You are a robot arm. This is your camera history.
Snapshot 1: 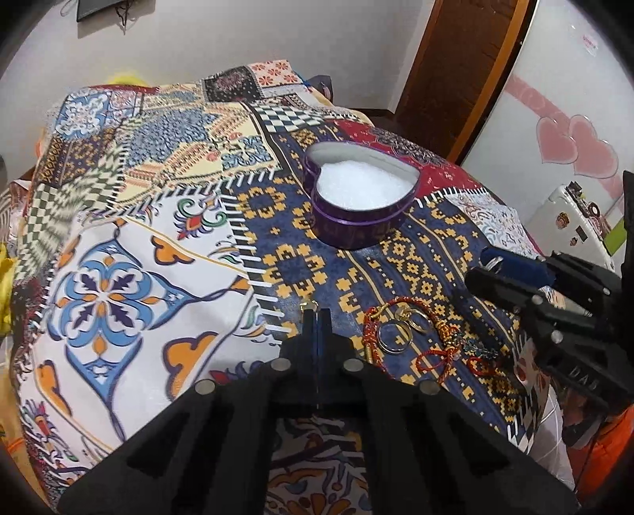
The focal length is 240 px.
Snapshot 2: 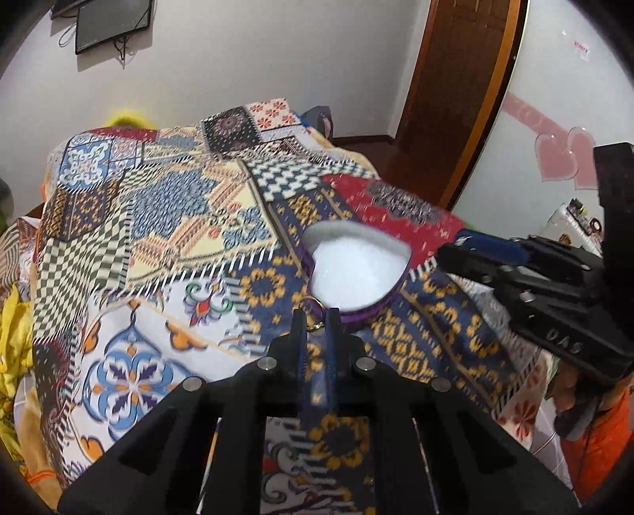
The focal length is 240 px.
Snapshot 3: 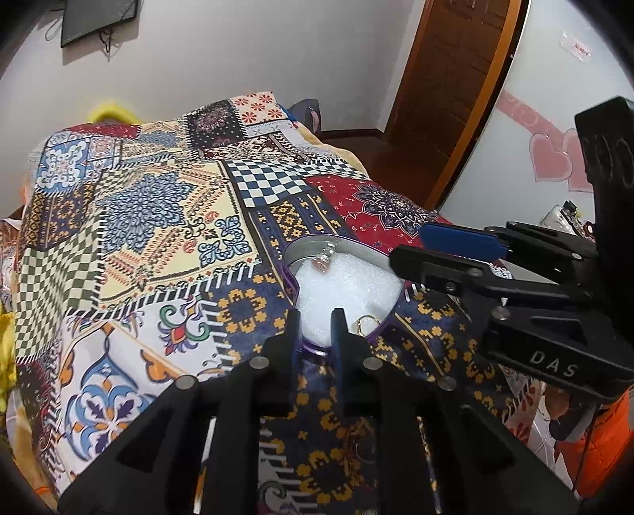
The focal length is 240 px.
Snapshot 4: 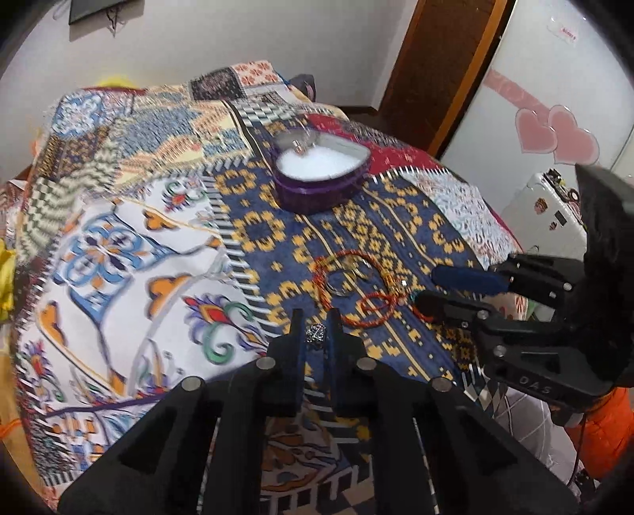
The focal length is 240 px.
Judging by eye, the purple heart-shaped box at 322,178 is 18.0 centimeters from the camera.
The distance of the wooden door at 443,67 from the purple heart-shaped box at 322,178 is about 188.3 centimeters.
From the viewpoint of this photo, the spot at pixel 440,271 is 16.3 centimeters away.
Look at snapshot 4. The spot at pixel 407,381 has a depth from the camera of 7.0 centimeters.
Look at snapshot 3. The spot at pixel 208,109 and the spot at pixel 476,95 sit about 157.9 centimeters from each other.
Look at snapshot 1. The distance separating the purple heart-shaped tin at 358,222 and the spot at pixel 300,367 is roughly 10.0 centimeters.
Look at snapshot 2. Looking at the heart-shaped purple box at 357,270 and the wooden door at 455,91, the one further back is the wooden door.
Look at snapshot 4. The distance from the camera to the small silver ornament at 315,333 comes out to 12.5 centimeters.
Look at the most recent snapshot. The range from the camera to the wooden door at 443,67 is 118.5 centimeters.
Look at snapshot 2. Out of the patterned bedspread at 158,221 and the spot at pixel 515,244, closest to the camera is the spot at pixel 515,244.
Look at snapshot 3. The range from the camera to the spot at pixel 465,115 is 121.6 centimeters.
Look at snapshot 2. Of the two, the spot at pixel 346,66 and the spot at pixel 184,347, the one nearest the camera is the spot at pixel 184,347.
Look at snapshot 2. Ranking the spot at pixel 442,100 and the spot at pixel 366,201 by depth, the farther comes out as the spot at pixel 442,100.
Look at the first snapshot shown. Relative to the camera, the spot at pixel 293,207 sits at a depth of 19.3 centimeters.
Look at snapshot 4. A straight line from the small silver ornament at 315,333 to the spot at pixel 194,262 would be 9.8 centimeters long.
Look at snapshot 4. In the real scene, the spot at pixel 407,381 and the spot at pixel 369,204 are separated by 16.9 centimeters, point to point.
